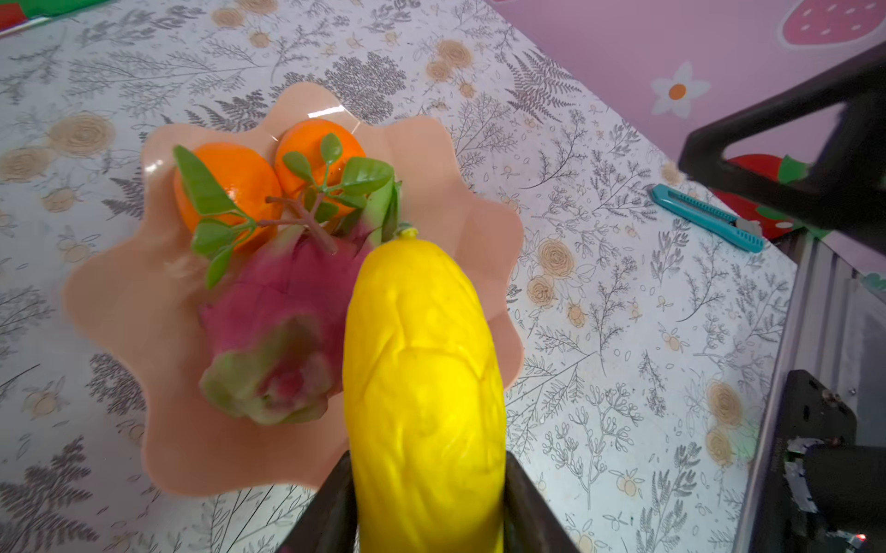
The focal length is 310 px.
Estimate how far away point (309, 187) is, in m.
0.185
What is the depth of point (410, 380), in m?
0.071
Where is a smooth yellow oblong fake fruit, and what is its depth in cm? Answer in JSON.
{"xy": [422, 379], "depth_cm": 7.1}
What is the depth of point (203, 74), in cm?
28.6
